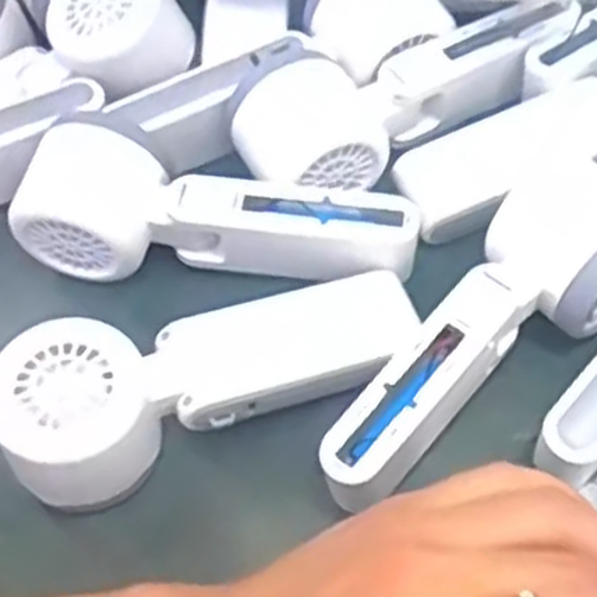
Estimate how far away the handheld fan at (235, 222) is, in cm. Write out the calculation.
Endpoints: (18, 186), (407, 277)
Real span ≈ 17.1 cm
Apparent span = sqrt((407 - 18)^2 + (277 - 186)^2) = 400 px
Focal length ≈ 960 px
Depth = focal length * real span / apparent span = 960 * 17.1 / 400 = 41.0 cm
